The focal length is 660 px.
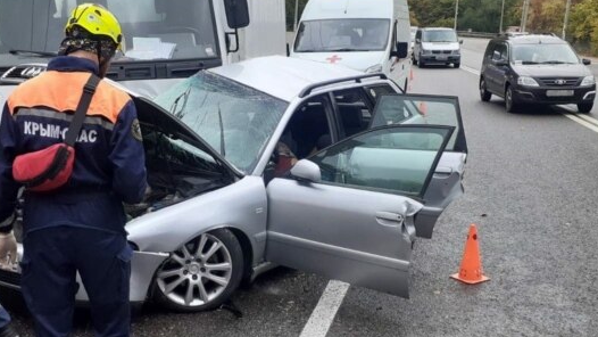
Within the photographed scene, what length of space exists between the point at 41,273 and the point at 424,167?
2592mm

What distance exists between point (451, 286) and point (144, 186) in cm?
290

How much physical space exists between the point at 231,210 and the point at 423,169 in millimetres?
1291

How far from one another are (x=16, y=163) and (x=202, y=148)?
71.2 inches

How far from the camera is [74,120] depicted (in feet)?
8.56

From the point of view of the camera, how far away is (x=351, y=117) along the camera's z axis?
568 centimetres

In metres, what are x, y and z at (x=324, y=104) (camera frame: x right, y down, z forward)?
(0.20, -0.51, 5.33)

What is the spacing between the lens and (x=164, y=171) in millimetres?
4548

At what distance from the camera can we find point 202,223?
409cm

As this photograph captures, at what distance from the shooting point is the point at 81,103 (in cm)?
262

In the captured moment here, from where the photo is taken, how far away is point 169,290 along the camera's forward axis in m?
4.09

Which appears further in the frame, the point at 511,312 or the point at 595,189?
the point at 595,189

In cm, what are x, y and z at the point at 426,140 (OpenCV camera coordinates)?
(85, -18, 449)

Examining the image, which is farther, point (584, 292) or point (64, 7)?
point (64, 7)

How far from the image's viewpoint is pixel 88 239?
270 centimetres

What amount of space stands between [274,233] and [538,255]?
2477 mm

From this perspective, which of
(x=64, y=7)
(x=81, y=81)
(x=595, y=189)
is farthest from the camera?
(x=595, y=189)

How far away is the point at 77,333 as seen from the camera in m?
3.86

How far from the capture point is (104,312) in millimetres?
2860

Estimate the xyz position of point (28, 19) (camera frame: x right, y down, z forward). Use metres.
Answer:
(-2.55, -1.40, 6.10)

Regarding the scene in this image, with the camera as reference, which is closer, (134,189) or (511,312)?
(134,189)

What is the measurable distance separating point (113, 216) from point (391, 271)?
1.90 metres

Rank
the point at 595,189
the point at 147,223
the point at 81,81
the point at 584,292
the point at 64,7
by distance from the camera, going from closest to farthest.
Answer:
the point at 81,81 → the point at 147,223 → the point at 584,292 → the point at 64,7 → the point at 595,189
